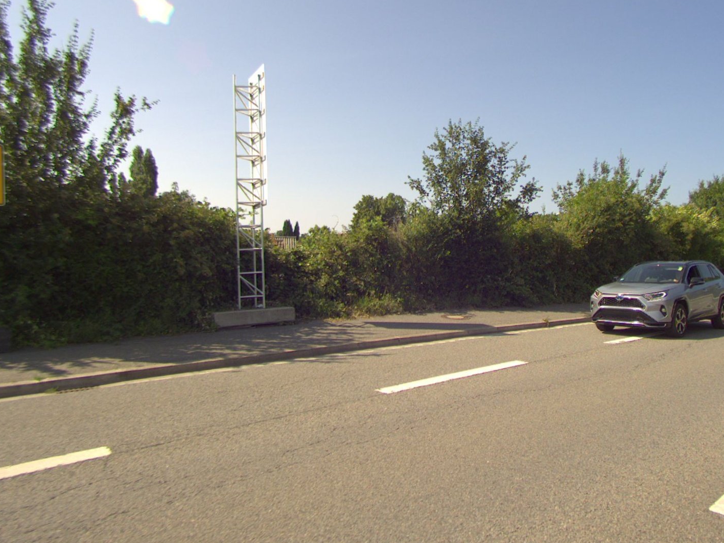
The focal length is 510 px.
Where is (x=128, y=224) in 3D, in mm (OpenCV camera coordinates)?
(-4492, -881, 10030)

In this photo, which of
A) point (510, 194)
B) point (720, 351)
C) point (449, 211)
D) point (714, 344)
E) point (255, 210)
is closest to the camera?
point (720, 351)

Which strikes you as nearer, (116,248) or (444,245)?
(116,248)

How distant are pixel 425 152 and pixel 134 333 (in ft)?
31.1

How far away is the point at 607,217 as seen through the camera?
19250mm

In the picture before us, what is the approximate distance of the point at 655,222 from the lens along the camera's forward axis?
2087 centimetres

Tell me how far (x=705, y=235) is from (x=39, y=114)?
2597 centimetres

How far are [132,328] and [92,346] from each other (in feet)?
3.66

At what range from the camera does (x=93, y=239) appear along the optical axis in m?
9.73

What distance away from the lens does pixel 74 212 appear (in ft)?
30.7

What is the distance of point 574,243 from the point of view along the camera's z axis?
17678 millimetres

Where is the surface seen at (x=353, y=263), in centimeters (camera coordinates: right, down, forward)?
(-21, -22, 1405)

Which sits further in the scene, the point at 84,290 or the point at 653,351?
the point at 84,290

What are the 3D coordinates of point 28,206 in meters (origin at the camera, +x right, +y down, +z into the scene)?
(-5.85, -1.11, 9.22)

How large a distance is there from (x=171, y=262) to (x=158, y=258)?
0.28m

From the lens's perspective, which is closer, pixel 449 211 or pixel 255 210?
pixel 255 210

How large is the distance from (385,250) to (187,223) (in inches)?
219

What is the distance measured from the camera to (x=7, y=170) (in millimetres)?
8417

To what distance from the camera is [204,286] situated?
36.1 ft

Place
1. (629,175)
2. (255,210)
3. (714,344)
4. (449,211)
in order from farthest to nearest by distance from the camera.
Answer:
(629,175) > (449,211) > (255,210) > (714,344)

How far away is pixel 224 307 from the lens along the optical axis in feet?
36.4

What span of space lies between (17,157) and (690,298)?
45.2ft

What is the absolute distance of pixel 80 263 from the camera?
9.53m
